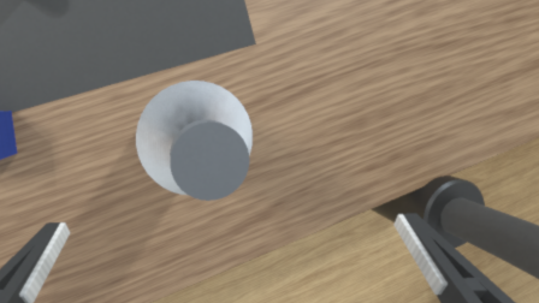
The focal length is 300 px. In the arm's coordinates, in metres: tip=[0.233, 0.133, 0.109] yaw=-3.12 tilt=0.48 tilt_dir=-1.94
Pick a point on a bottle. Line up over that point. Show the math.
Bottle: pixel (199, 148)
Where the gripper would land: (216, 191)
Gap right in the image ≈ -0.006 m
Gap up in the image ≈ 0.017 m
Image right, in the arm's axes = (cos(yaw), sin(yaw)) = (cos(-3.12), sin(-3.12)) = (-1.000, -0.022)
Image up, in the arm's axes = (-sin(yaw), cos(yaw)) = (0.022, -1.000)
Move = gap right · image right + gap up · image up = -0.006 · (-1.000, -0.022) + 0.017 · (0.022, -1.000) = (0.006, -0.017) m
Goal = tip + move = (0.233, 0.133) + (0.006, -0.017) = (0.239, 0.116) m
Length of the move = √(0.006² + (-0.017)²) = 0.018 m
Lined up already (within 0.02 m)? 0.018 < 0.02, so yes
